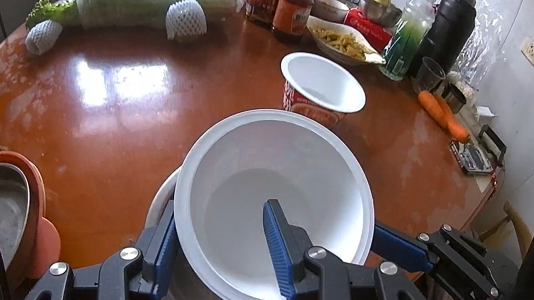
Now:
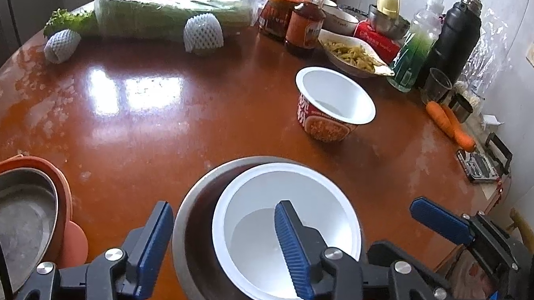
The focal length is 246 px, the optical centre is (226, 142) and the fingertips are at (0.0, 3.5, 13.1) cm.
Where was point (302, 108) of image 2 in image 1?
[287, 96]
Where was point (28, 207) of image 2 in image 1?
[5, 203]
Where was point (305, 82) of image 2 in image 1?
[290, 68]
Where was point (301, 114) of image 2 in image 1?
[287, 102]
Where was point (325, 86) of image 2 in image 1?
[312, 73]
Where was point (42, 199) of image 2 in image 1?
[18, 195]
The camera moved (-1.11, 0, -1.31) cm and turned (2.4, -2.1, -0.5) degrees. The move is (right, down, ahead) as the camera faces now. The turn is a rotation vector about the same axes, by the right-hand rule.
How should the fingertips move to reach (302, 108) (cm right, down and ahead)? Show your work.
Match in image 1: (287, 96)
Lens distortion: small
Without the rotation = (287, 96) rotated by (-2.4, 2.1, 0.5) degrees = (297, 107)
Shift in x = 297 − 302 = -5 px, too small to triangulate
Depth by eye ≈ 28.6 cm
Right of the camera ≈ 9.2 cm
Down from the camera ≈ -4.1 cm
From the fingertips = (right, down, depth) − fingertips = (9.2, -4.1, 28.6) − (0.0, 3.5, 13.1) = (9.2, -7.6, 15.5) cm
Between the fingers? no
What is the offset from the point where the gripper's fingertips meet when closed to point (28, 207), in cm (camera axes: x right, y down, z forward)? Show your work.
Match in image 1: (5, 203)
Lens distortion: too large to triangulate
Depth by eye ≈ 16.0 cm
Right of the camera ≈ -17.6 cm
Down from the camera ≈ 5.8 cm
From the fingertips = (right, down, depth) − fingertips = (-17.6, 5.8, 16.0) − (0.0, 3.5, 13.1) = (-17.6, 2.3, 2.9) cm
Between the fingers? no
